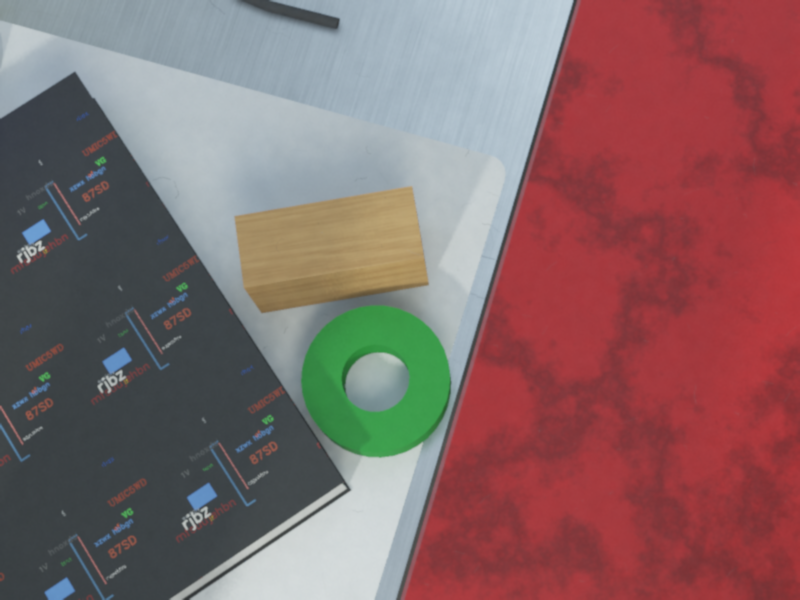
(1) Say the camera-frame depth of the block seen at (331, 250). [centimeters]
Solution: The block seen at (331, 250) sits about 65.8 cm away.
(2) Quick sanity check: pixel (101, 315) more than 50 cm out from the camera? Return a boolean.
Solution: true
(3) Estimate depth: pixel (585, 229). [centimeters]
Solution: About 142.1 cm.
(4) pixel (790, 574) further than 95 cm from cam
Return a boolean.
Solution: true
